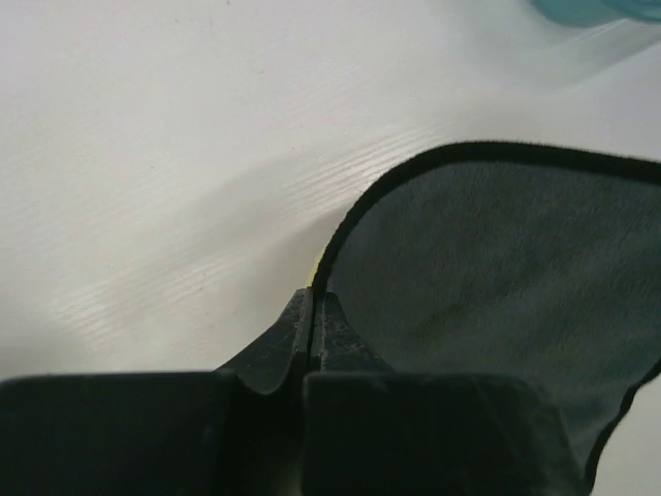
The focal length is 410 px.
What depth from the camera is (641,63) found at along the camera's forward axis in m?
0.322

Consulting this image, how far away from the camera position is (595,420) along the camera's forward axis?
303mm

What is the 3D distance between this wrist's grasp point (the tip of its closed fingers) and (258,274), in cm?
12.9

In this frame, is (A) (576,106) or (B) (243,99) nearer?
(B) (243,99)

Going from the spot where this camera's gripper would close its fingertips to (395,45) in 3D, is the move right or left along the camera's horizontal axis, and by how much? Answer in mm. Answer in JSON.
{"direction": "right", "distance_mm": 50}

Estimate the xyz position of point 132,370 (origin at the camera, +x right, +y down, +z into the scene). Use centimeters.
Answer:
(-12.8, 7.5, 25.7)

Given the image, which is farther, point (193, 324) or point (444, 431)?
point (193, 324)

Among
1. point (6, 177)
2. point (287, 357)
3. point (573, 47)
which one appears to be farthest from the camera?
point (573, 47)

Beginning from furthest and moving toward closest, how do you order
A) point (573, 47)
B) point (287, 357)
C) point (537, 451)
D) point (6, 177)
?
point (573, 47) → point (6, 177) → point (287, 357) → point (537, 451)

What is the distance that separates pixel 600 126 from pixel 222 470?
1.234 ft

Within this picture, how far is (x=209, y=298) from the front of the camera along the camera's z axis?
0.265 metres

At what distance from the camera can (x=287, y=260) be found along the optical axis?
274 millimetres

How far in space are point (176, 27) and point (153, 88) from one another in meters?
0.043

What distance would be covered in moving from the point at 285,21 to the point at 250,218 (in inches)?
5.36

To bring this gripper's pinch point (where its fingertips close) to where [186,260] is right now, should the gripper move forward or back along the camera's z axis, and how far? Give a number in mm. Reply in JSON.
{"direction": "forward", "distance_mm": 113}

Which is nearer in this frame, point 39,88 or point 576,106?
point 39,88

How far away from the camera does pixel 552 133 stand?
0.309m

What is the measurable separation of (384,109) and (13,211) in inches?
9.73

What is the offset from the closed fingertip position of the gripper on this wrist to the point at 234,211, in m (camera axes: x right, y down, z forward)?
(-0.059, -0.044, 0.118)

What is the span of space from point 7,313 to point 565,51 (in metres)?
0.430

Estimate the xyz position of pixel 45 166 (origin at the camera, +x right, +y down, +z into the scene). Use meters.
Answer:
(-0.178, -0.054, 0.247)

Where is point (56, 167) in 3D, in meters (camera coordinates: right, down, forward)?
(-0.172, -0.053, 0.248)

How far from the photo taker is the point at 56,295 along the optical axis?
0.249 m

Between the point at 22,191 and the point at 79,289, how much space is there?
0.225ft

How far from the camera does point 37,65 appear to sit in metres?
0.246

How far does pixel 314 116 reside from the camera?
10.87 inches

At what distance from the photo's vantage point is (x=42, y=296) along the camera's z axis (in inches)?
9.73
